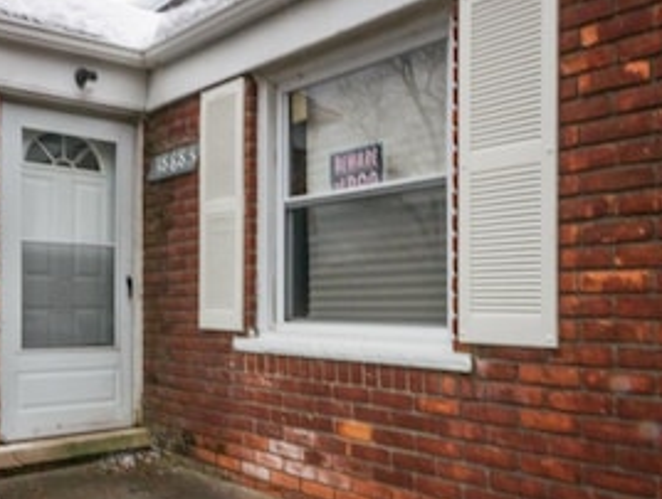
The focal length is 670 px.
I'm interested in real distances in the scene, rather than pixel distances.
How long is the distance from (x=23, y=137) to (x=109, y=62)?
2.64 feet

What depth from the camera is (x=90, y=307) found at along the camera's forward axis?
4622 mm

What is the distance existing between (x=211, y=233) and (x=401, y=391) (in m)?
1.70

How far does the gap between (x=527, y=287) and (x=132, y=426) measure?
303 centimetres

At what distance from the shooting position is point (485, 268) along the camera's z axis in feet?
10.2

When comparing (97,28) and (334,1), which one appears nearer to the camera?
(334,1)

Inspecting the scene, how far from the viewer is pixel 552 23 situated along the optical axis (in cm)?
306

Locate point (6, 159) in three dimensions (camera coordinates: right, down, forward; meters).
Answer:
(-2.16, -0.60, 4.26)

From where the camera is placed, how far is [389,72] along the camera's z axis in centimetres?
387

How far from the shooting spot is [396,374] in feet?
11.0

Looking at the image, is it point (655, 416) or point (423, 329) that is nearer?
point (655, 416)

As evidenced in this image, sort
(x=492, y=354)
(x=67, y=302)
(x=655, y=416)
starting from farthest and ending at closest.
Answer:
(x=67, y=302), (x=492, y=354), (x=655, y=416)

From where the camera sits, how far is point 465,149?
3.24 m

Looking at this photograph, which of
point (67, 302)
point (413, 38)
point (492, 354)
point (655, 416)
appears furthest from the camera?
point (67, 302)

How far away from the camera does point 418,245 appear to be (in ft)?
11.8

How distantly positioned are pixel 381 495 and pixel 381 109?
2030mm

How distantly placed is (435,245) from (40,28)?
9.45 ft

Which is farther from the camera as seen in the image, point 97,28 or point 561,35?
point 97,28

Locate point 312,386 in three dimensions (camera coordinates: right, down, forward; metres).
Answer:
(-0.12, 0.77, 3.71)

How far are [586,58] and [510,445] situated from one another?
5.11ft

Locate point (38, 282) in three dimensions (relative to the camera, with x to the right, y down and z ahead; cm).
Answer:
(-202, 22, 434)

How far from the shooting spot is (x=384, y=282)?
3732 mm

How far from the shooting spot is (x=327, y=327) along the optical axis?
388cm
